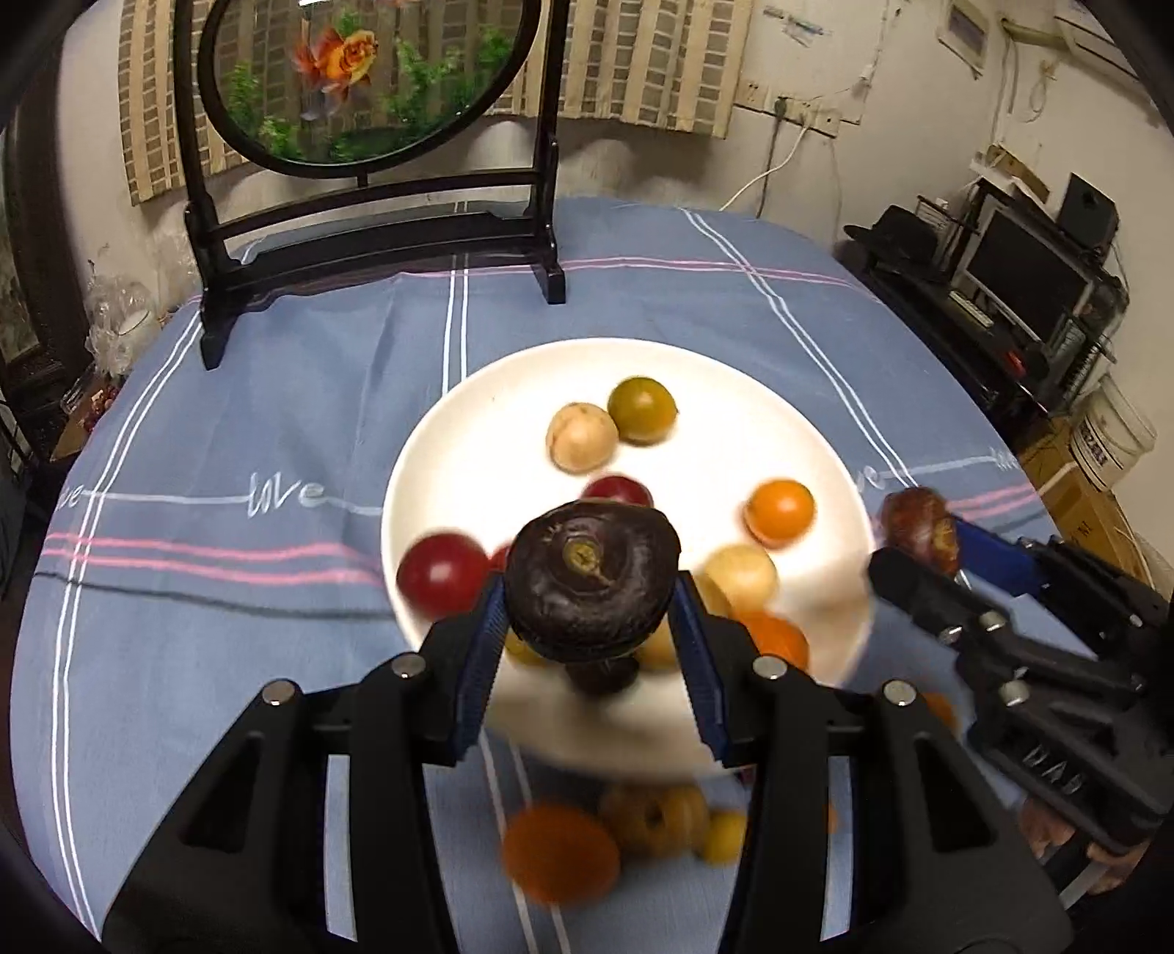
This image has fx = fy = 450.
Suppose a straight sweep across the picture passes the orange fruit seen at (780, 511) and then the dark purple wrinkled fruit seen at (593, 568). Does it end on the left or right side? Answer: Left.
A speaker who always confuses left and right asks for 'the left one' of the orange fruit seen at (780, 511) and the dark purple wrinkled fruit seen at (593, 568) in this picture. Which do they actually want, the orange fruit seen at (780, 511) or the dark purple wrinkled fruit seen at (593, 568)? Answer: The orange fruit.
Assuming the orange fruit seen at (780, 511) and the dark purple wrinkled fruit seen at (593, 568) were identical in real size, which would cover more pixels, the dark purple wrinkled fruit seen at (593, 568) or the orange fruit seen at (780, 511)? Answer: The dark purple wrinkled fruit.
